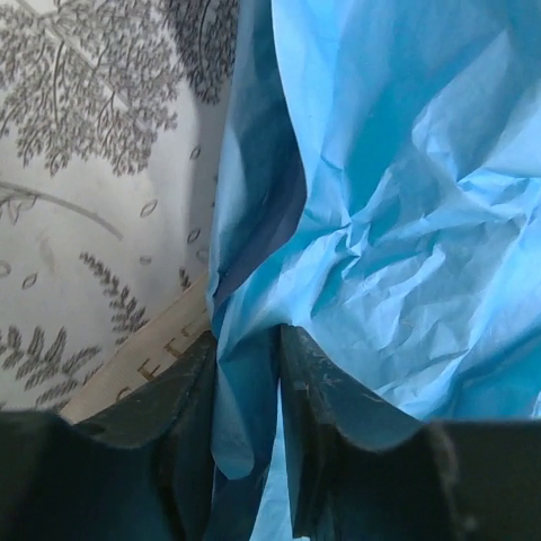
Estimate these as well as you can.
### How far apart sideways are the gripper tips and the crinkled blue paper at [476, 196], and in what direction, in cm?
Right by 6.6 cm.

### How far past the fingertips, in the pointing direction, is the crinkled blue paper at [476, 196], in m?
0.030 m.

